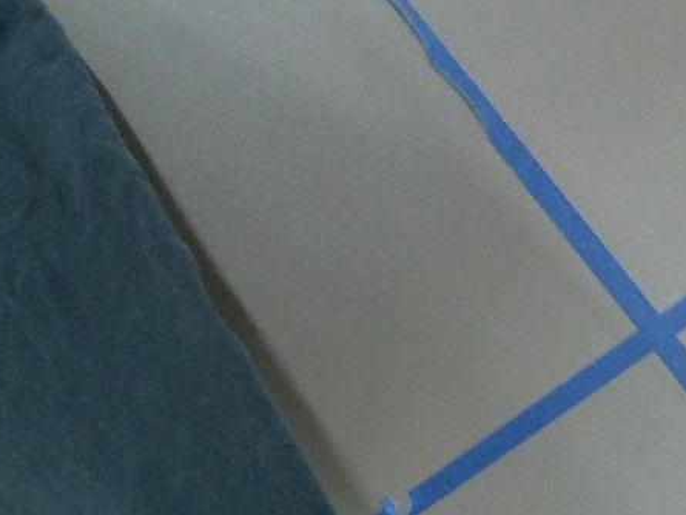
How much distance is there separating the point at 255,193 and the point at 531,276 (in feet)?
0.395

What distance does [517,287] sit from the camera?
0.952ft

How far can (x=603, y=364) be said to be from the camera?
28.3cm

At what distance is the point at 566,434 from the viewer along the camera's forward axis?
0.283m

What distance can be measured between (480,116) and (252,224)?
105mm

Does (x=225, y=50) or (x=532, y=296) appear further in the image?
(x=225, y=50)

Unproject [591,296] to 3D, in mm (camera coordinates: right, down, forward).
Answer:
(98, 16, 286)

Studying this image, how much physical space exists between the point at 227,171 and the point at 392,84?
0.079 m

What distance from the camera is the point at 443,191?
297 millimetres

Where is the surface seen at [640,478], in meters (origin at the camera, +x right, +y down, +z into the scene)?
(0.116, 0.087, 0.278)

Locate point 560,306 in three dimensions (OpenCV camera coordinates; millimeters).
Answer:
(87, 20, 287)

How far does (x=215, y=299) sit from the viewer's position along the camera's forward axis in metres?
0.308

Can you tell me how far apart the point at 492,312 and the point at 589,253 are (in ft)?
0.146

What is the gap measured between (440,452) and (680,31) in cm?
19.2

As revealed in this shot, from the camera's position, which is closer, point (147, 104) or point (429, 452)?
point (429, 452)

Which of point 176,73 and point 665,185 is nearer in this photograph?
point 665,185

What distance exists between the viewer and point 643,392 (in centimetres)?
28.0

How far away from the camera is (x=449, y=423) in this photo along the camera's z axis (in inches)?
11.41

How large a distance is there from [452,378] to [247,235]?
0.347 feet

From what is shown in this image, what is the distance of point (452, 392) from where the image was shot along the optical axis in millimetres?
291

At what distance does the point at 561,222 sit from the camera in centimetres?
28.9
